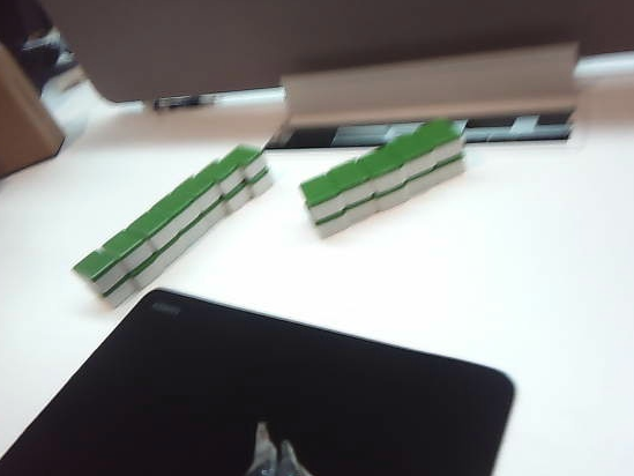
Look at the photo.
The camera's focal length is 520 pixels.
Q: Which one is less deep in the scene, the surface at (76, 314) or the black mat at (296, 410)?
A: black mat at (296, 410)
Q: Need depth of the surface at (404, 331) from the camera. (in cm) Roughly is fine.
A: 41
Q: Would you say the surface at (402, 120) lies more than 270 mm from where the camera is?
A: yes
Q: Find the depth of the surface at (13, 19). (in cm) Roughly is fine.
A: 125
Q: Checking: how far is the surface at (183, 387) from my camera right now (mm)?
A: 429
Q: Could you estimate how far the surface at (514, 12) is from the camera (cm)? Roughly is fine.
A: 58
